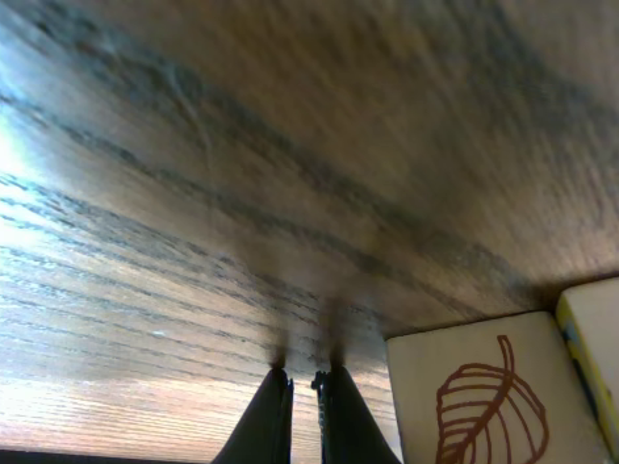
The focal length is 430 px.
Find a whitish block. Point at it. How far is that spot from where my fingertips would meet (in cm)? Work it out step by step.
Where the fingertips would meet: at (296, 388), depth: about 9.5 cm
Whitish block: at (496, 418), depth: about 6.4 cm
Forward = object depth - fingertip depth = 6.4 - 9.5 = -3.1 cm
Right of the fingertips: about 3.0 cm
Down from the fingertips: about -0.6 cm
Straight-line distance = sqrt(forward^2 + right^2 + down^2) = sqrt((-3.1)^2 + 3.0^2 + (-0.6)^2) = 4.4 cm
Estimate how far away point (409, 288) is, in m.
0.063
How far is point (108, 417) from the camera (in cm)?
12.5
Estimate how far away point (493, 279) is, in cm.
6.2
